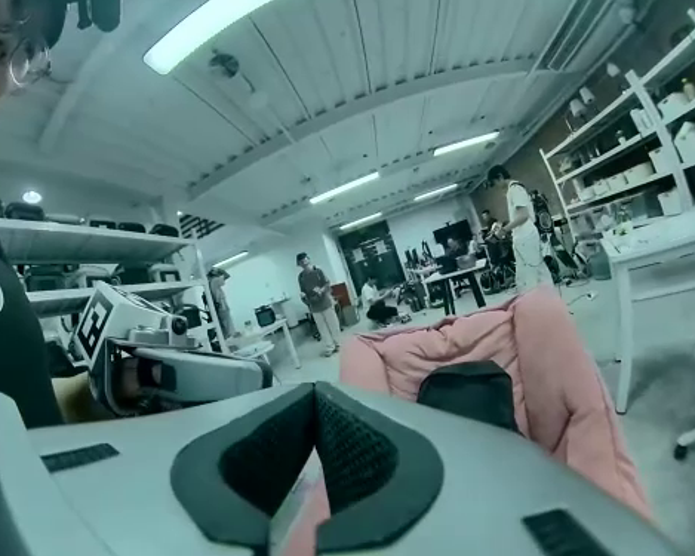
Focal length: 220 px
| shallower of point <322, 128> and point <162, 368> | point <162, 368> |
| farther target (point <172, 209>, point <285, 221>) | point <285, 221> |
| depth to point <203, 245> (centimetres) | 419 |
| distance from camera to point <466, 218> (centimetres) | 511 |
| distance from camera to point <231, 254> (centimetres) | 443 |
| Distance (point <162, 368>, point <285, 221>) (centimetres) | 478 |
